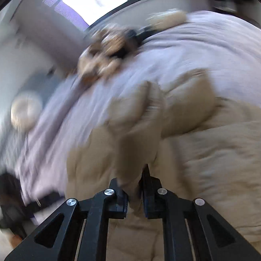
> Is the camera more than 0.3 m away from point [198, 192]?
No
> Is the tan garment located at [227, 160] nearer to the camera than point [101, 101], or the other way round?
tan garment located at [227, 160]
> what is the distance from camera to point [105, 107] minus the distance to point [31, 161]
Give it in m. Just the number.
-0.203
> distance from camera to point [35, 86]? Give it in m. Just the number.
1.079
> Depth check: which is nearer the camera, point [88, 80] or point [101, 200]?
point [101, 200]
